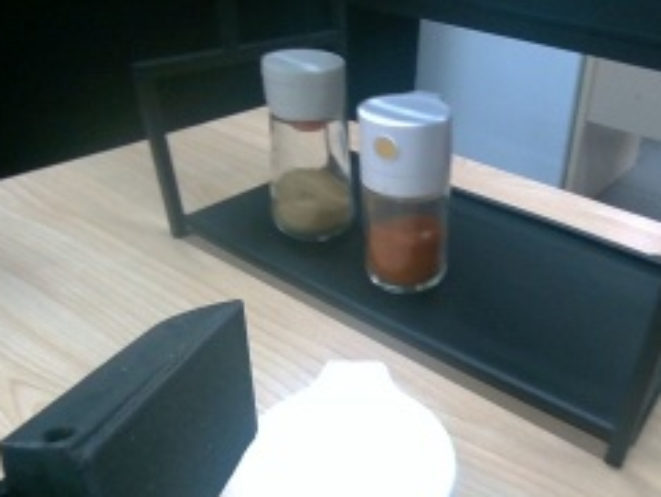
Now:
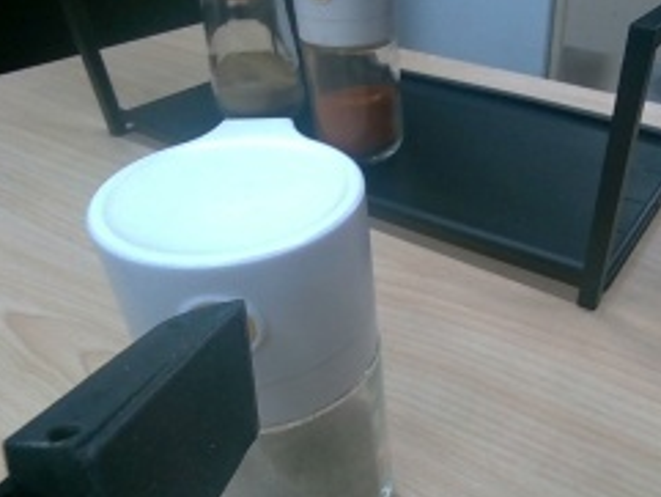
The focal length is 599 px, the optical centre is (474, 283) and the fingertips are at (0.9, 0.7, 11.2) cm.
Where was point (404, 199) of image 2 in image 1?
[450, 339]
